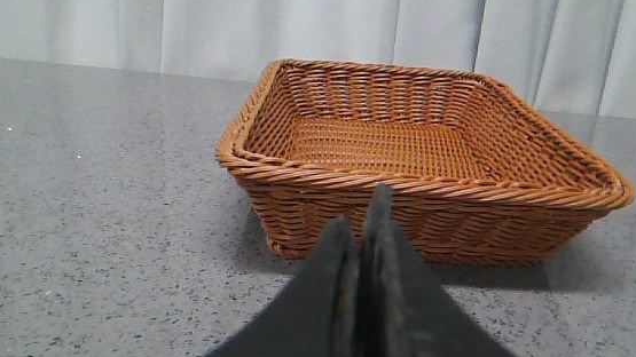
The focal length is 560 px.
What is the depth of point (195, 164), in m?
0.473
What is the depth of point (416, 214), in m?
0.311
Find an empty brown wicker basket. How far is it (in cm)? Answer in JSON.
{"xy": [425, 217], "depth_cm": 31.4}
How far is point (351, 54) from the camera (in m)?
0.780
